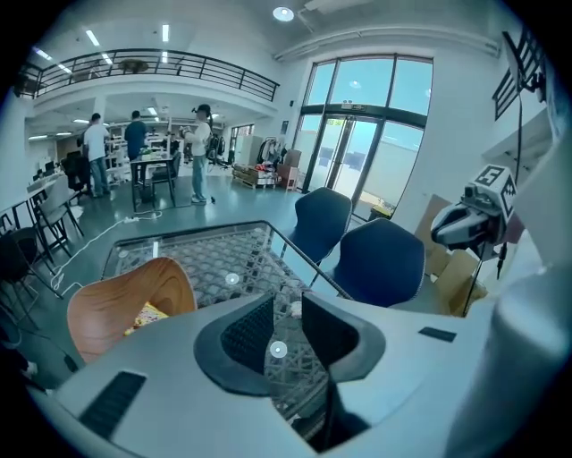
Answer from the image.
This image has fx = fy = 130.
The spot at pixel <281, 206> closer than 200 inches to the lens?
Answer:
Yes.
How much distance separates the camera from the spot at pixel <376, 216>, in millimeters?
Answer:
2476
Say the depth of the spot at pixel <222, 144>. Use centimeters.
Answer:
179.8
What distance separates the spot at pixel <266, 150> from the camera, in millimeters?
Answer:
3960
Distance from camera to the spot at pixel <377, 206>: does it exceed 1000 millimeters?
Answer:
Yes.
